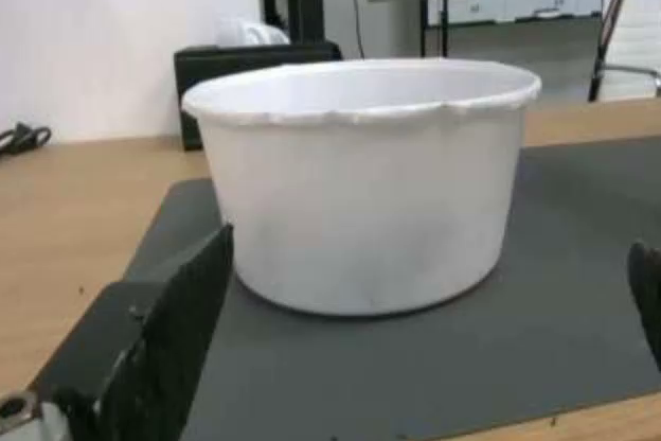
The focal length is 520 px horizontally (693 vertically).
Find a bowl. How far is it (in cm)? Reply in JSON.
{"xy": [364, 177], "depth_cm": 25.5}
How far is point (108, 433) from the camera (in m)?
0.075
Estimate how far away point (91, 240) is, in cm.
41.6
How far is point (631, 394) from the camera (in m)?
0.235
